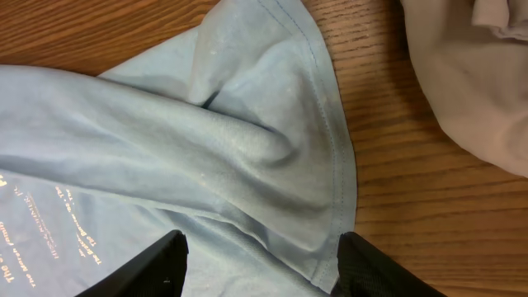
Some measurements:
Input: What lateral and vertical jog brings the TCP onto the line toward the beige garment at <470, 64>? No need to be exact.
Output: right: 0.08 m, up: 0.06 m
Input: Along the approach axis only, how far from the fingertips to the beige garment at <470, 64>? No need to be exact.
Output: approximately 0.04 m
